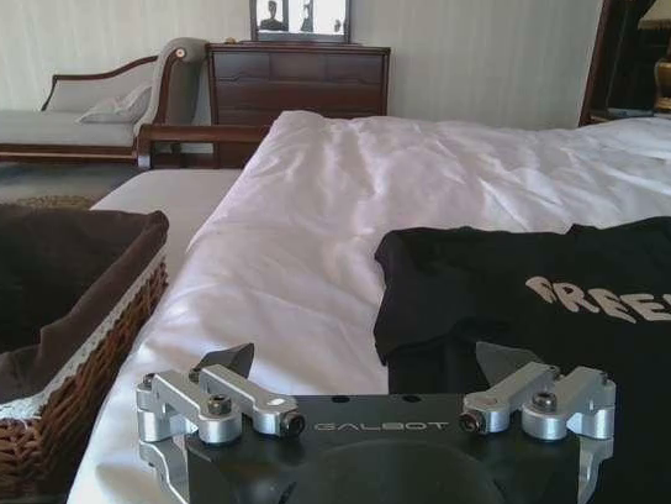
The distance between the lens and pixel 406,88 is 3.534m.
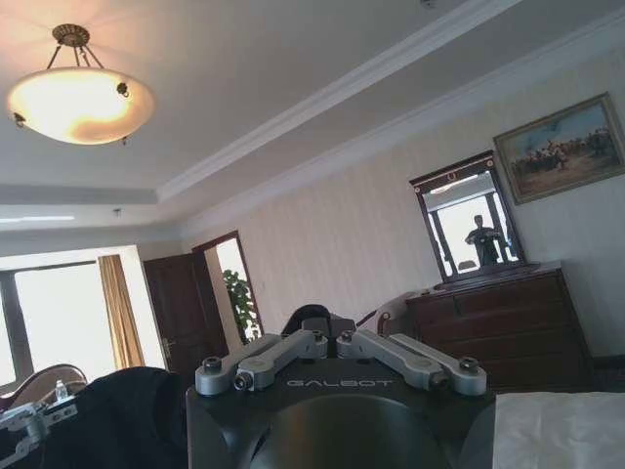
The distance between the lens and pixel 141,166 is 3.362m.
